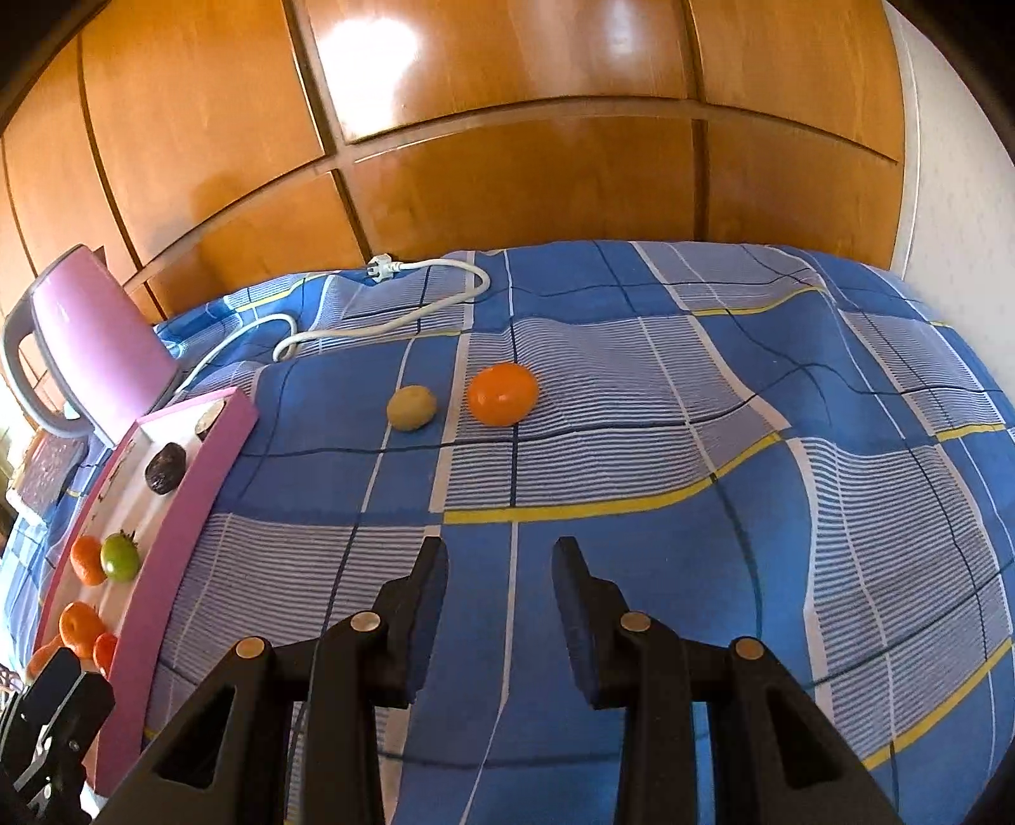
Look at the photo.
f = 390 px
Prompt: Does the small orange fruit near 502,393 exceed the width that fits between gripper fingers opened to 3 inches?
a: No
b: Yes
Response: a

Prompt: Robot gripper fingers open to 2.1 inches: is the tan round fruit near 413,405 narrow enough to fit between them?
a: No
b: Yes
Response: b

